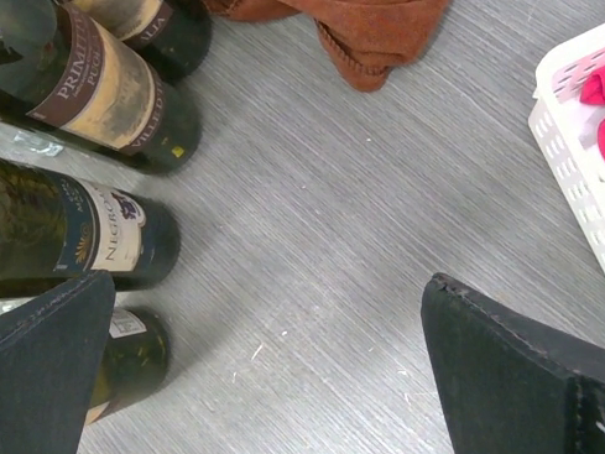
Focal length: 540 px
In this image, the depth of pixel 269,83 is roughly 411 mm.
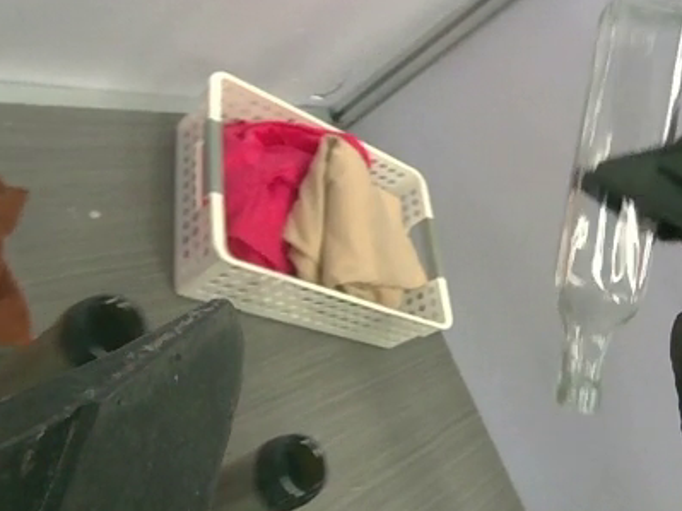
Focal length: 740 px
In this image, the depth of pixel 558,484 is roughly 881 mm.
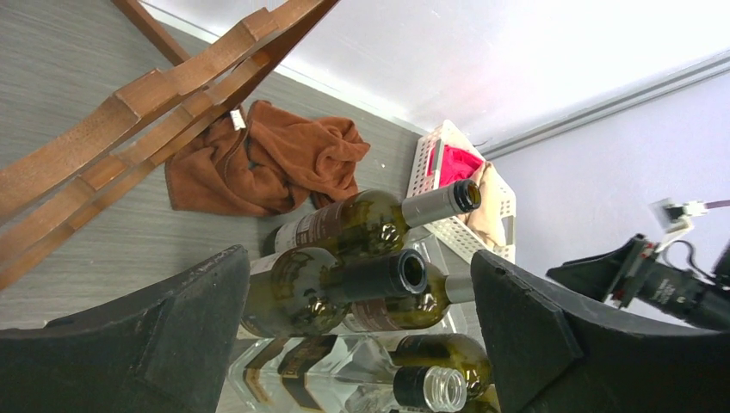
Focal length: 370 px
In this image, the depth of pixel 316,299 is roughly 282 mm.
